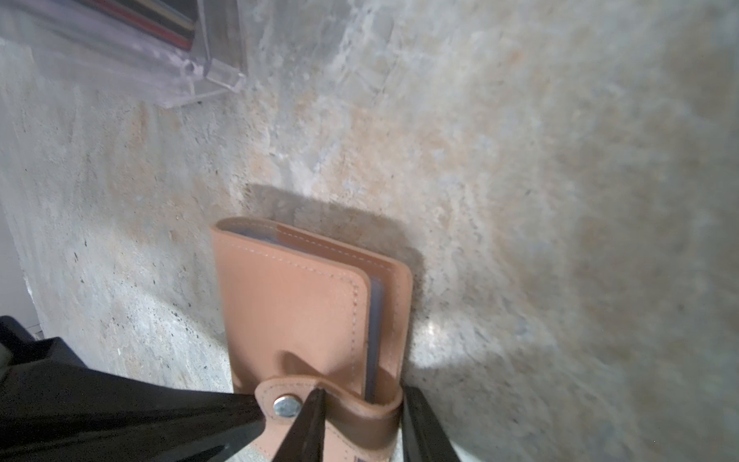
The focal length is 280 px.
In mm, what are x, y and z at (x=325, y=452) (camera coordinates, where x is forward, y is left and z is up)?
(101, 17, -78)

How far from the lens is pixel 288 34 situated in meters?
0.094

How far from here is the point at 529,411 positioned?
7.4 cm

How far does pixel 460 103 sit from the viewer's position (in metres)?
0.071

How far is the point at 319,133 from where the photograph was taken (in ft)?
0.311

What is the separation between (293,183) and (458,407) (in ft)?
0.297

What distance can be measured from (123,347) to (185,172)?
0.747 ft

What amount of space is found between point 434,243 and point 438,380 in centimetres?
4.2

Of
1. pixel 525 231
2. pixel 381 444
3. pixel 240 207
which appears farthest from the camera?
pixel 240 207

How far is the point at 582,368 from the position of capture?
66 mm

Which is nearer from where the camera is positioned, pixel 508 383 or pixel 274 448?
pixel 508 383

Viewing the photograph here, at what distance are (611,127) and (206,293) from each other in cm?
17.9

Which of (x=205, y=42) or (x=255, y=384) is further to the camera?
(x=255, y=384)

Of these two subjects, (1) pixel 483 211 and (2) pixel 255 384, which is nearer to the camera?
(1) pixel 483 211

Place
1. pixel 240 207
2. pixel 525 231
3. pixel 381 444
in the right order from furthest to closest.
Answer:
pixel 240 207
pixel 381 444
pixel 525 231

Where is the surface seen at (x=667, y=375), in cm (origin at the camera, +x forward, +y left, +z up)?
(5.8, -6.3, -2.8)

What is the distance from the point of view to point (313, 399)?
81 mm

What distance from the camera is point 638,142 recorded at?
5.6 centimetres

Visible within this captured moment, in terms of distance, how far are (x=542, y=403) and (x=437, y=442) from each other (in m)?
0.031

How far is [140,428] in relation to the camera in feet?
0.300

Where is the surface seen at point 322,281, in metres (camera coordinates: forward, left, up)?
(0.089, 0.015, -0.016)

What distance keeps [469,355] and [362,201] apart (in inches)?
2.13

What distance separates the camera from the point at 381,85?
8.1cm
